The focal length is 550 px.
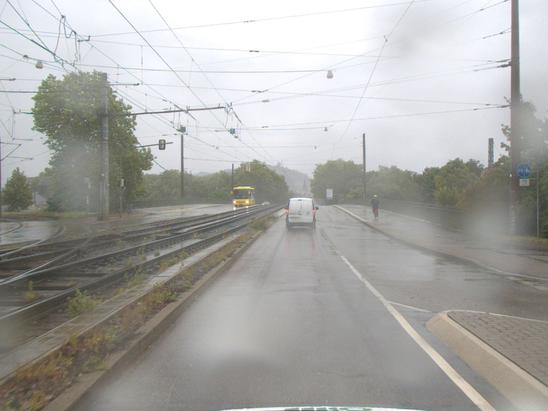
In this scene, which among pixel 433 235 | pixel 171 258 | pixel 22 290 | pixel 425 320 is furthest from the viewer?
pixel 433 235

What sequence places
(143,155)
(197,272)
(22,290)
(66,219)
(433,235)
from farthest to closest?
1. (143,155)
2. (66,219)
3. (433,235)
4. (197,272)
5. (22,290)

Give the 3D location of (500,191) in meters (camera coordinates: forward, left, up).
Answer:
(26.27, -10.95, 0.62)

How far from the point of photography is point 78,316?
22.0 feet

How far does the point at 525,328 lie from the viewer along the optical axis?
615 centimetres

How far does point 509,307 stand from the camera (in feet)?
27.3

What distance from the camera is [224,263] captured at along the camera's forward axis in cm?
1300

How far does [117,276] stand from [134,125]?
5138cm

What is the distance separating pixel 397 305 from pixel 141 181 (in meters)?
59.0

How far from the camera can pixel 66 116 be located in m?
55.3

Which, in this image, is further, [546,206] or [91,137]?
[91,137]

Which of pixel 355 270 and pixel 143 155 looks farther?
pixel 143 155

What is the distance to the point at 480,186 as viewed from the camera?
89.0 ft

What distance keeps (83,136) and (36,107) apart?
32.9 ft

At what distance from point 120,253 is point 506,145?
22.2m

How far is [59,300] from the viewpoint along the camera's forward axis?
7803 mm

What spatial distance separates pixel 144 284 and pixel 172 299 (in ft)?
4.58

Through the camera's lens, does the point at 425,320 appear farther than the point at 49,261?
No

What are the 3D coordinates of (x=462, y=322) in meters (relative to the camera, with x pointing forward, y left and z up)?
(6.64, -2.30, -1.36)

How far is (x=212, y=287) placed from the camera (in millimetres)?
10222

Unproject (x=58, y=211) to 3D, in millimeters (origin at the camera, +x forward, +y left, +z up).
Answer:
(60005, 22874, -629)

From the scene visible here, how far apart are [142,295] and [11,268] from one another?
18.7ft

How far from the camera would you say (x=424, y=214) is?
1622 inches
